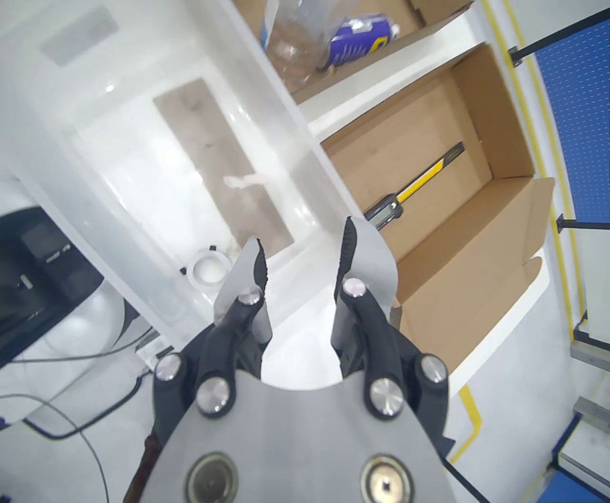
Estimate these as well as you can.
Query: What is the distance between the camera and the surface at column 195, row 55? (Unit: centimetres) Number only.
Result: 23.8
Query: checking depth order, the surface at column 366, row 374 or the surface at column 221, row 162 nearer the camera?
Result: surface at column 366, row 374
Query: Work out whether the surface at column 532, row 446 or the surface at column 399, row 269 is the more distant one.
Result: surface at column 532, row 446
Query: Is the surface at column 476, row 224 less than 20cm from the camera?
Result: Nope
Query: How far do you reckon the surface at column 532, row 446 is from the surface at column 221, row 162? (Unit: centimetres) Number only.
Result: 396.9
